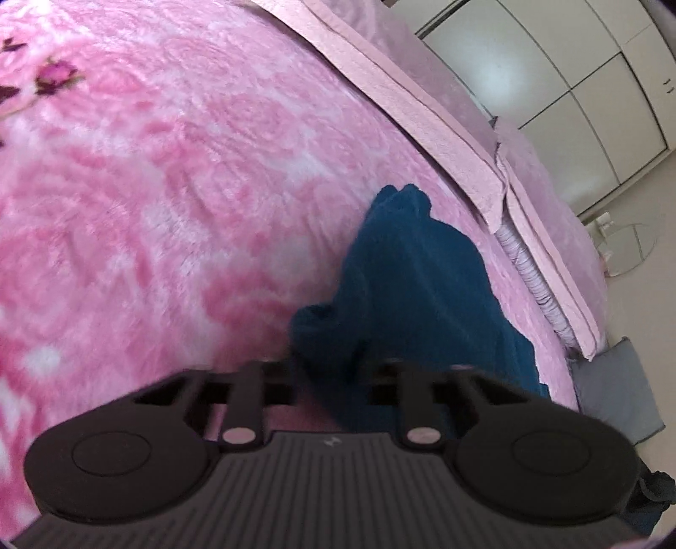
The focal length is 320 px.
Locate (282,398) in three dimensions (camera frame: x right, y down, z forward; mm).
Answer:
(-16, 40, 96)

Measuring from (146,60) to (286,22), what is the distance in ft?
1.273

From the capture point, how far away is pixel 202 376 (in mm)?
87

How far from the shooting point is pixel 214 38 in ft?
0.981

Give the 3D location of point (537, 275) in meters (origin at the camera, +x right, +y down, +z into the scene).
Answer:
(0.562, 0.006, 0.740)

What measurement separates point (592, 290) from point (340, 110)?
0.870 meters

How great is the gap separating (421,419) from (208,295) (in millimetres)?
112

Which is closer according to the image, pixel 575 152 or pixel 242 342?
pixel 242 342

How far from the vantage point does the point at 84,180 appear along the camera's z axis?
0.116 metres

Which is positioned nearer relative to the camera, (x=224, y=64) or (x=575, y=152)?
(x=224, y=64)

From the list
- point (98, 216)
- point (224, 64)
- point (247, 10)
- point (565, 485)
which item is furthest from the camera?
point (247, 10)

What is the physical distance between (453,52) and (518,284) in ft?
5.573

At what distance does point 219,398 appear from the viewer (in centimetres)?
8.8

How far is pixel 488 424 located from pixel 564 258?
0.850 metres

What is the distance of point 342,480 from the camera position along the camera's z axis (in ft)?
0.161

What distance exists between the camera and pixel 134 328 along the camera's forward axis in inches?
4.30

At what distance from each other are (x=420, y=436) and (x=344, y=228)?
0.704 feet

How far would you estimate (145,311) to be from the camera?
0.116 metres

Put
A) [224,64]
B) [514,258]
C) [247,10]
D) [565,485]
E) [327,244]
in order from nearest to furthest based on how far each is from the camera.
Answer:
[565,485], [327,244], [224,64], [247,10], [514,258]

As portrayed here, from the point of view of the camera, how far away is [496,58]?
146.8 cm

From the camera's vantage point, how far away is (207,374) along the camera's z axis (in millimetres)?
90

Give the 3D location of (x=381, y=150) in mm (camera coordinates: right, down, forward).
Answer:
(76, -190, 460)

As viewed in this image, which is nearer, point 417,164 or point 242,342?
point 242,342
